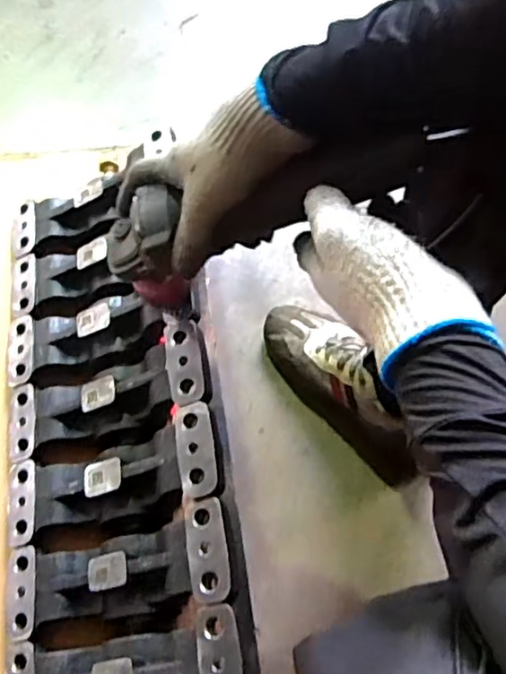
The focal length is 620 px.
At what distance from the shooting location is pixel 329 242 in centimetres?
36.9

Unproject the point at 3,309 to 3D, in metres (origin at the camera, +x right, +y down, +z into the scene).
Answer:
(-0.289, -0.029, 0.689)

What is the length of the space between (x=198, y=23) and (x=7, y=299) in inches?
26.40

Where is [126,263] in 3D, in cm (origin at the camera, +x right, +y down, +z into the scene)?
(-11.2, -6.1, 52.9)

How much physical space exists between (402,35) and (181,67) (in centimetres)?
76.8

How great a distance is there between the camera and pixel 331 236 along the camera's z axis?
1.196 feet

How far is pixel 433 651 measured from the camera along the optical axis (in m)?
0.276

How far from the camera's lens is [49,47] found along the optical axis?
3.430 feet

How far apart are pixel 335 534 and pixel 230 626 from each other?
30.5cm

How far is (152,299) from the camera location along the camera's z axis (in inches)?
22.99

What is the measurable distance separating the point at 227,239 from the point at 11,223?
354 millimetres

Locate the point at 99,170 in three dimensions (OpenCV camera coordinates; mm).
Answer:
(-192, -200, 756)

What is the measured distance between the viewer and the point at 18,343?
644 mm

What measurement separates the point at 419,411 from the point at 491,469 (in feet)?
0.153

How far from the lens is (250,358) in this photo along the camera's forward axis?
81.6cm

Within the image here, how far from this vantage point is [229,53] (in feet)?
3.600

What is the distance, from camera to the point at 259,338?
0.838 meters
